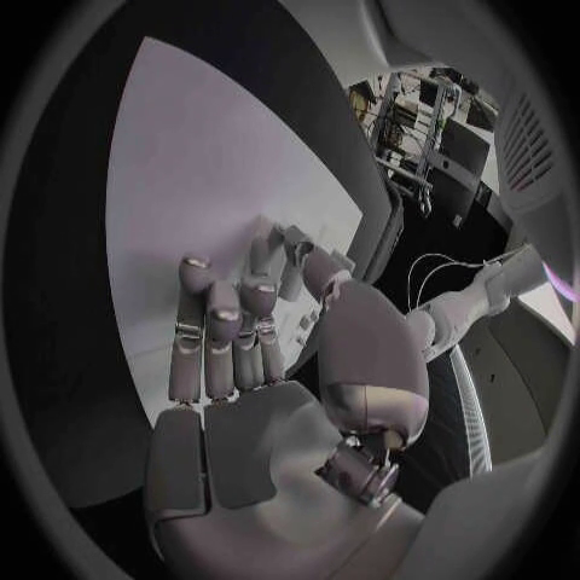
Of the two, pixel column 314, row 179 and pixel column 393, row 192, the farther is pixel column 393, row 192.
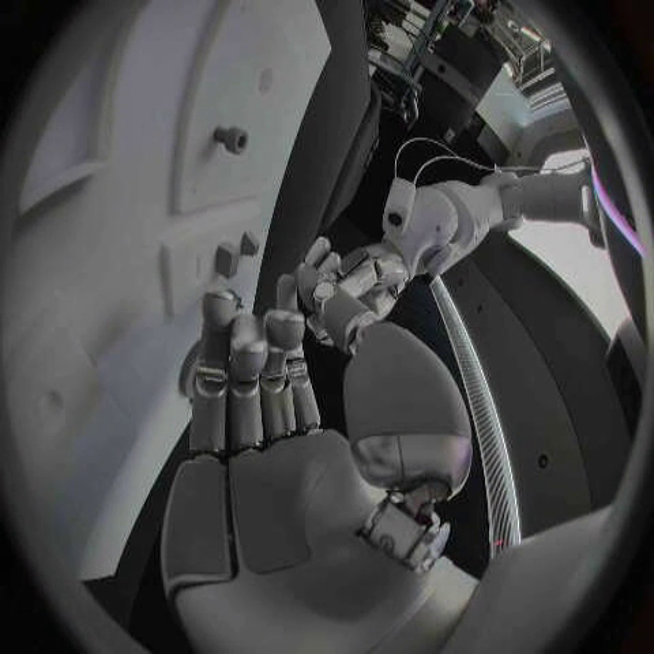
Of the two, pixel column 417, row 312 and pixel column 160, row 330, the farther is pixel column 417, row 312.
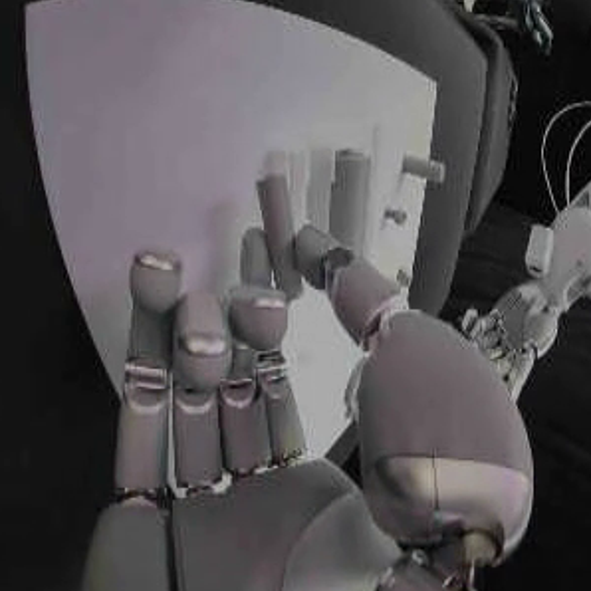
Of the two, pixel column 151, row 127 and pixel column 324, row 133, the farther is pixel column 324, row 133.
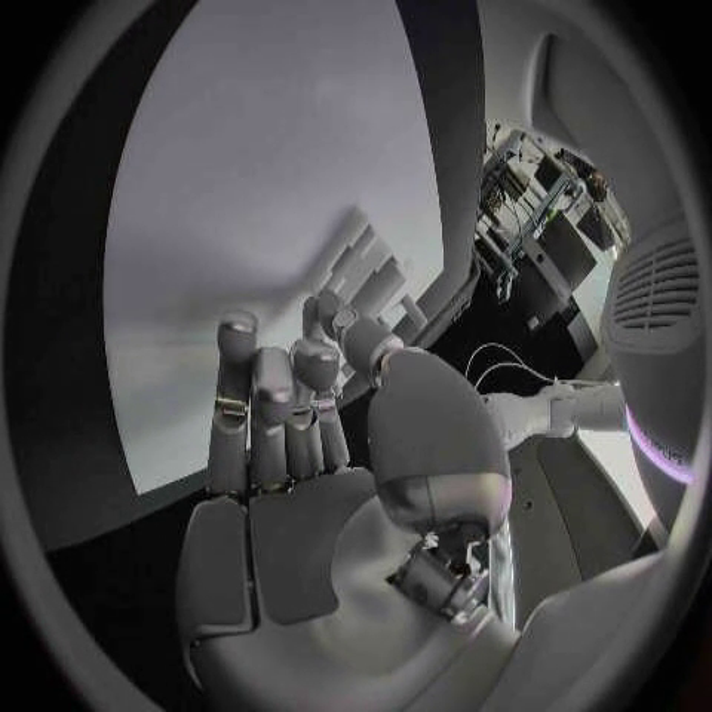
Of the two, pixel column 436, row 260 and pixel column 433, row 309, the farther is pixel column 433, row 309.
